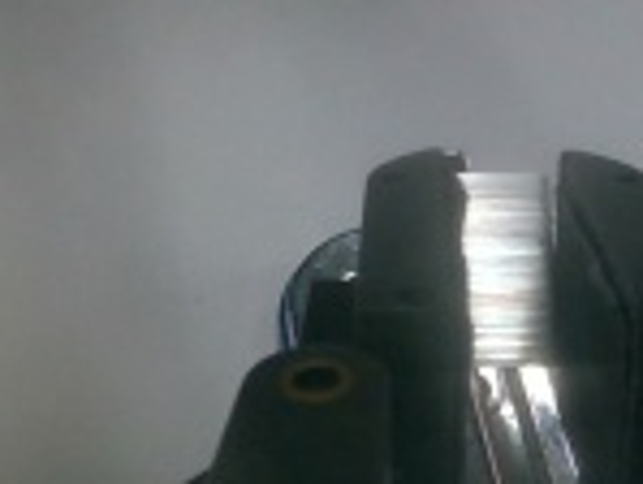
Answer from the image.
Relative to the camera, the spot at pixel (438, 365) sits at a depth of 7.5 centimeters.
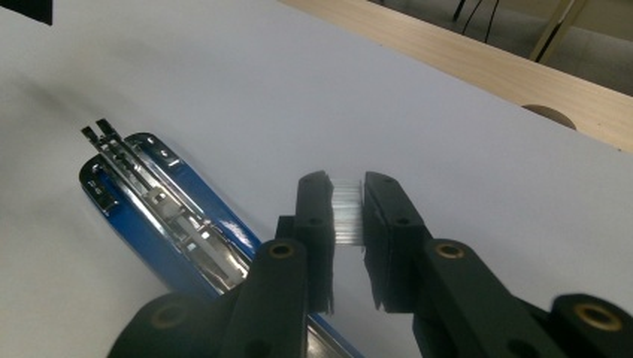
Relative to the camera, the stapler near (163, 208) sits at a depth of 17.1 centimeters.
